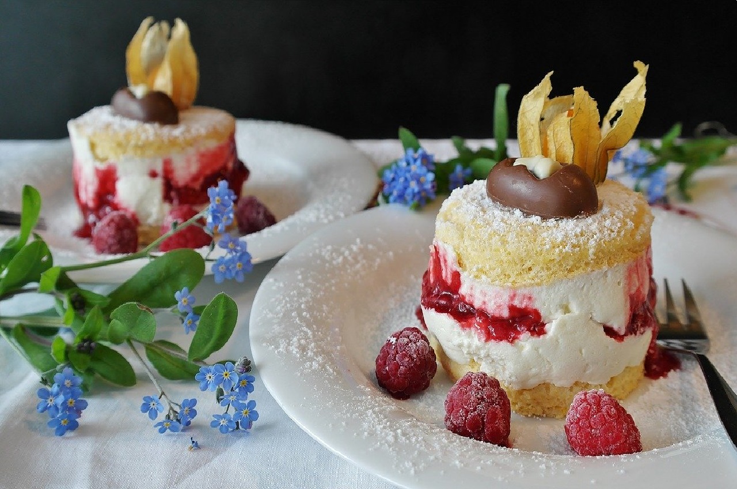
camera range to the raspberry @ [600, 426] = 0.31 m
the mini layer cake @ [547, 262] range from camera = 0.33 m
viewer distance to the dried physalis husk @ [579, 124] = 0.36 m
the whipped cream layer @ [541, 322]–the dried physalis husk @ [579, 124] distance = 0.06 m
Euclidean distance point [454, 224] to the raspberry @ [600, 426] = 0.08 m
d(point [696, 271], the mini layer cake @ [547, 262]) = 0.10 m
